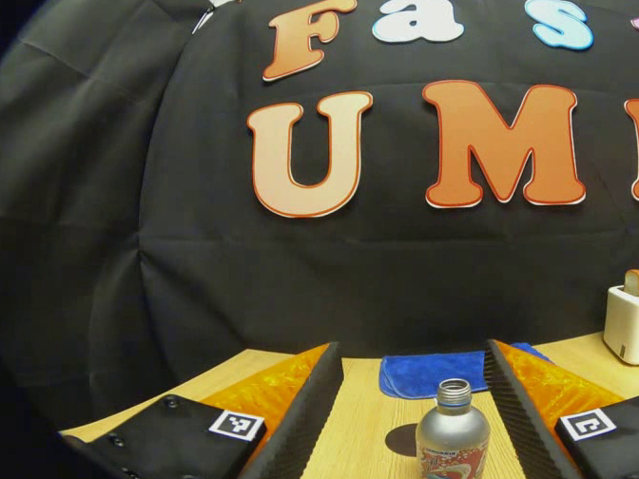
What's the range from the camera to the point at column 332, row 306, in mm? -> Looks like 652 mm.
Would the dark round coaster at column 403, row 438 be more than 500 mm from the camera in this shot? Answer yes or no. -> No
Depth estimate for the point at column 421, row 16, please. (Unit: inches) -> Close to 21.5 in.
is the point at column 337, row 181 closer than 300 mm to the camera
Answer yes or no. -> No
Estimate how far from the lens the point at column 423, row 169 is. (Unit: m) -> It's 0.563 m away.
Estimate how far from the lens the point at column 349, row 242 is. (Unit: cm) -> Maybe 62.4 cm.
